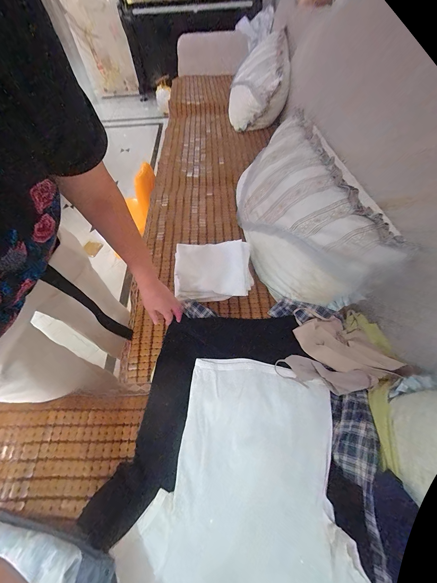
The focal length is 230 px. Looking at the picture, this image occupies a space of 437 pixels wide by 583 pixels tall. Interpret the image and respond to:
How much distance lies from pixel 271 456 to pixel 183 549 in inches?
8.90

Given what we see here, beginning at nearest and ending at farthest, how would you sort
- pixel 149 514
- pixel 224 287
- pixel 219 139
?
pixel 149 514 < pixel 224 287 < pixel 219 139

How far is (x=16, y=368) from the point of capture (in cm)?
48.6

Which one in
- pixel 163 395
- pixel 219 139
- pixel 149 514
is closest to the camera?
pixel 149 514

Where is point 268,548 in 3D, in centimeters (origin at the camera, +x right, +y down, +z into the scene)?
(9.1, 46.7, 42.2)

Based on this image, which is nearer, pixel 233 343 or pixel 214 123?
pixel 233 343

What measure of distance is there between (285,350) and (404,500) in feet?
1.101

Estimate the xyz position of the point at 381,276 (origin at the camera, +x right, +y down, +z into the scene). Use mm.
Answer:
(382, -35, 543)

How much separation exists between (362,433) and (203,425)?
33.3cm

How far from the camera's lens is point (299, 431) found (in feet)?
1.717

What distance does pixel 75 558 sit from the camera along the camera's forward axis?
15.41 inches

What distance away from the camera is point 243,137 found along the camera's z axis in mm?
1361

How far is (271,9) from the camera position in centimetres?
172.5

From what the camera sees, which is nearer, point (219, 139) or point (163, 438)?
point (163, 438)

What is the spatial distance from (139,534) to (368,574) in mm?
397

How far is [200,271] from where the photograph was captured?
0.708m

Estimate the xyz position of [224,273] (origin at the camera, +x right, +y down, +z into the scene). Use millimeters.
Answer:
(18, -54, 714)

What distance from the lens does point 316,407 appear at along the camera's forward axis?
1.793 feet

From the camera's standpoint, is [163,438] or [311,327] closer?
[163,438]

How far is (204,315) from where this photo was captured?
2.237 ft

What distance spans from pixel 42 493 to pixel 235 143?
158.9 centimetres

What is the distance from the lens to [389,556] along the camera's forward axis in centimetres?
36.3

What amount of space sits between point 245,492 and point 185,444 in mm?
151
